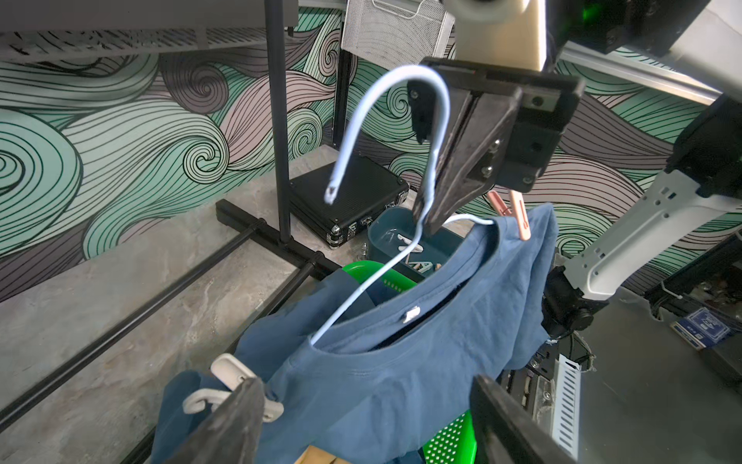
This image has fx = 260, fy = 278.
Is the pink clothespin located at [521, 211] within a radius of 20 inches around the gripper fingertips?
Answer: yep
